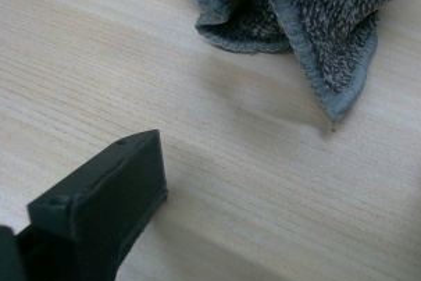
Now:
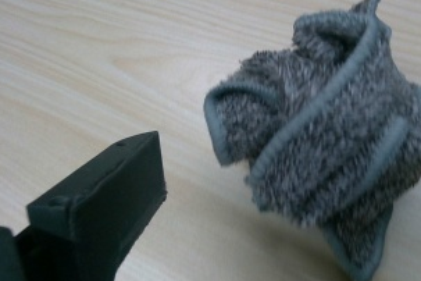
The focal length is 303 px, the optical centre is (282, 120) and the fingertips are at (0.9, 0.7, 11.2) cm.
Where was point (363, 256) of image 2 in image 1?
[340, 81]
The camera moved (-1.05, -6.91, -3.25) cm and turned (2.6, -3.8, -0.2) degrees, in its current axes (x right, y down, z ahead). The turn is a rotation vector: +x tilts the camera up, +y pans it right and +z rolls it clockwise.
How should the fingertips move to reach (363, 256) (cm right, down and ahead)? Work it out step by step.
In image 1: (340, 81)
Lens distortion: small
With the camera's turn undone = (340, 81) rotated by (-2.6, 3.8, 0.2) degrees = (361, 95)
Disparity in y = 95 − 256 = -161 px
Pixels from centre = 95 − 120 = -25 px
Depth = (focal length × move down − pixels from centre × move ahead) / disparity = (303 × (-6.91) − (-25) × (-3.25)) / (-161) = (-2093.73 − 81.25) / (-161) = -2174.98 / (-161) = 13.5 cm
Right of the camera = (x − centre x) × depth / focal length = (363 − 282) × 13.5 / 303 = 3.6 cm
Down from the camera = (y − centre y) × depth / focal length = (256 − 120) × 13.5 / 303 = 6.1 cm
Offset = (right, down, depth) − fingertips = (3.6, 6.1, 13.5) − (0.9, 0.7, 11.2) = (2.7, 5.4, 2.3) cm
Between the fingers? no
